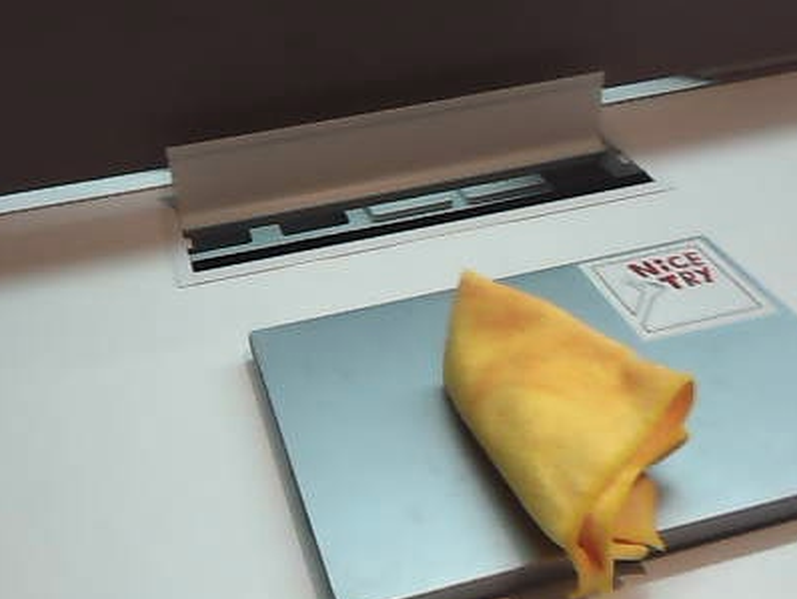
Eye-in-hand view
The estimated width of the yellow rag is nine centimetres.
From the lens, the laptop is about forty-eight centimetres away.
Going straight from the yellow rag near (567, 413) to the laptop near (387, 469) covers ten centimetres.
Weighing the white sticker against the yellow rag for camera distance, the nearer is the yellow rag.
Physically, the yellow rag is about fourteen centimetres in length.
